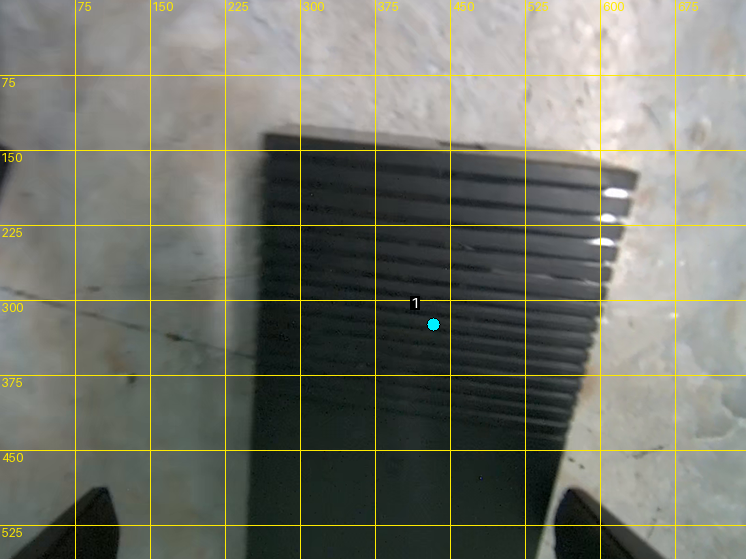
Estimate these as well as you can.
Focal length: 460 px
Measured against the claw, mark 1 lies right.
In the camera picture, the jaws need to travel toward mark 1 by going up.
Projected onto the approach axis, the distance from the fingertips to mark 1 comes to 1 centimetre.
